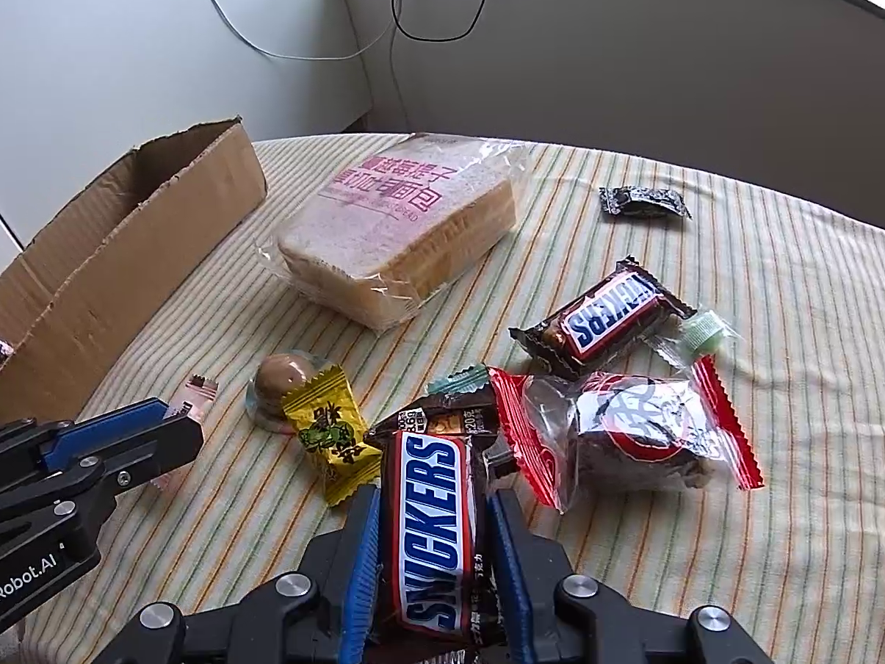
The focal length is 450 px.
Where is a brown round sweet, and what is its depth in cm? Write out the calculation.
Location: (282, 370)
Opposite edges: (258, 405), (298, 355)
Apparent span = √((298 − 258)² + (405 − 355)²) = 64 px
Actual span ≈ 2.6 cm
Depth = focal length × actual span / apparent span = 450 × 2.6 / 64 = 18.3 cm
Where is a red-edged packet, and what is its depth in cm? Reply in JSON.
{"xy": [601, 433], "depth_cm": 12.1}
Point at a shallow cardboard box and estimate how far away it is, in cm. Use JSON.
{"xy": [95, 274], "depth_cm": 18.7}
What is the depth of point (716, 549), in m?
0.119
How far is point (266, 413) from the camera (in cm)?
17.7
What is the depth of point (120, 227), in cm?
19.2
